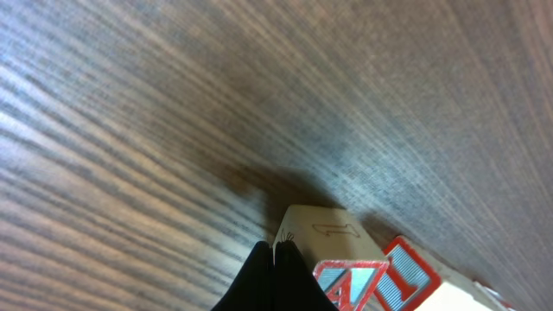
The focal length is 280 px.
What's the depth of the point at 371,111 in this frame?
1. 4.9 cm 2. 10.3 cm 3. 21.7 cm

2

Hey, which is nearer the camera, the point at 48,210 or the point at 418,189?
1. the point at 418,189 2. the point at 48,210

2

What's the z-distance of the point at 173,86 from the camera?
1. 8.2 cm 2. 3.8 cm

1

